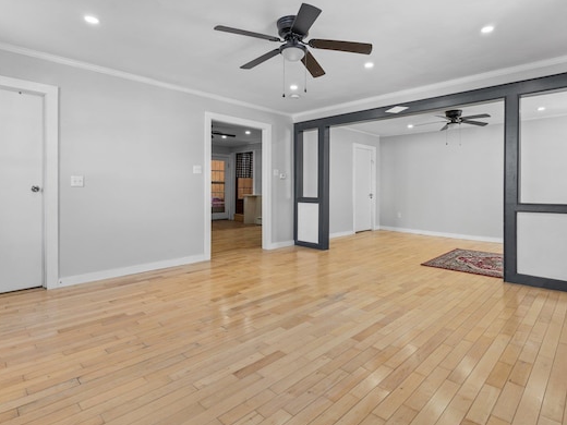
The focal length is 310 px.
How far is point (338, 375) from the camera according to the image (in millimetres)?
1816

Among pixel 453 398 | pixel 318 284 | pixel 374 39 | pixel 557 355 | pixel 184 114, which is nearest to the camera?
pixel 453 398

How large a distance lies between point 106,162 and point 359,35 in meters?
3.22

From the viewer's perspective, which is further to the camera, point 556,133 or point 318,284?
point 556,133

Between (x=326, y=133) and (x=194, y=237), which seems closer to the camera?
(x=194, y=237)

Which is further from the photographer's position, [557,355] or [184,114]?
[184,114]

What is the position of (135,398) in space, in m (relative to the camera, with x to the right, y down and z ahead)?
(-0.76, 0.96, 1.69)

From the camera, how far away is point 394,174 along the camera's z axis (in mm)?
8106

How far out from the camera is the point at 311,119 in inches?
232

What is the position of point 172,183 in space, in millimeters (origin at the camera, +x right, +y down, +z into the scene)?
(-1542, -408, 4538)

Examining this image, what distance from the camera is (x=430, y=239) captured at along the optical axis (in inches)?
269

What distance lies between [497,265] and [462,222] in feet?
8.96

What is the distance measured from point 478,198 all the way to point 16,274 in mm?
7817

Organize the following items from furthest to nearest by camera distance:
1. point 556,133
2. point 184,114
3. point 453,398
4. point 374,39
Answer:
point 556,133 > point 184,114 > point 374,39 > point 453,398

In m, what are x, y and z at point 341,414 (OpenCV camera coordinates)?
(0.28, 0.97, 1.49)

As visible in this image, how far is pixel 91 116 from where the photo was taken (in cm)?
383

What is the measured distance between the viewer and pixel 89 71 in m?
3.81

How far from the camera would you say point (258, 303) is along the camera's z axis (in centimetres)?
303

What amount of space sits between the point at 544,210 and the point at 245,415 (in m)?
3.77

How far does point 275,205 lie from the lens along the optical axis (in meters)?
5.89

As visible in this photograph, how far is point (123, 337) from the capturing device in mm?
2415

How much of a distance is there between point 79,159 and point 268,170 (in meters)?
2.90

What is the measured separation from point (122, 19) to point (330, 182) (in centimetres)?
502
